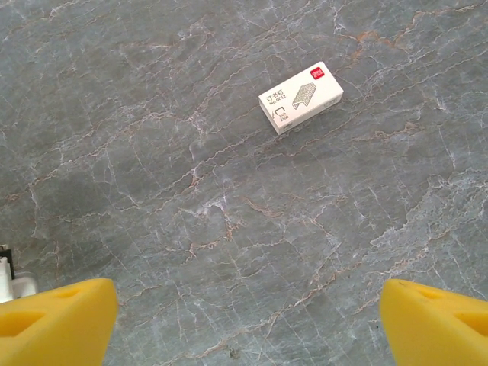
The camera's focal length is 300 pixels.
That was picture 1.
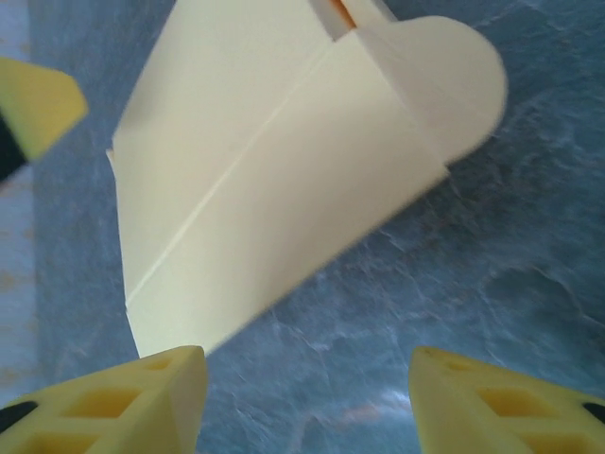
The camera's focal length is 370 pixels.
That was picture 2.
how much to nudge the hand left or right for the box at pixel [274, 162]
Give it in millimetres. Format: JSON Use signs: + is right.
{"right_mm": -9}
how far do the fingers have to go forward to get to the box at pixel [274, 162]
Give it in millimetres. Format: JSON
{"value_mm": 26}
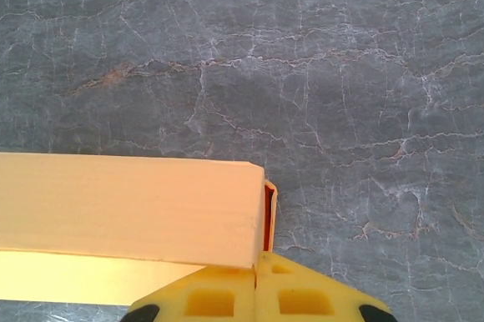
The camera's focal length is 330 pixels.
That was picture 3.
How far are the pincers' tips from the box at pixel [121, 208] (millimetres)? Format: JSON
{"value_mm": 43}
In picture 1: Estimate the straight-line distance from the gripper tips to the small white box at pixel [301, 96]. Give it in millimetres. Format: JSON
{"value_mm": 164}
